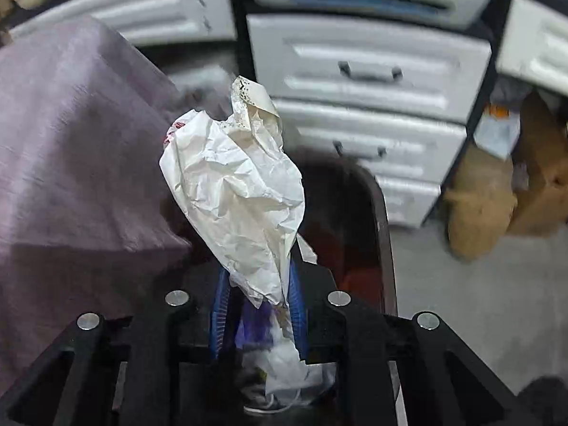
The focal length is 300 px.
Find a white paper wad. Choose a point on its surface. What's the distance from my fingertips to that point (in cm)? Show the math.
Where the fingertips would meet: at (263, 252), depth ≈ 12.9 cm
White paper wad: at (231, 178), depth ≈ 9.9 cm
Ahead = object depth - fingertip depth = 9.9 - 12.9 = -3.0 cm
Right of the fingertips ≈ -1.1 cm
Down from the fingertips ≈ -3.4 cm
Total distance = √(ahead² + right² + down²) = √((-3.0)² + (-1.1)² + (-3.4)²) = 4.7 cm
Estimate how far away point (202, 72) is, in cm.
56.6
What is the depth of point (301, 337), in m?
0.07
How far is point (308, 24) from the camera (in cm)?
43.4
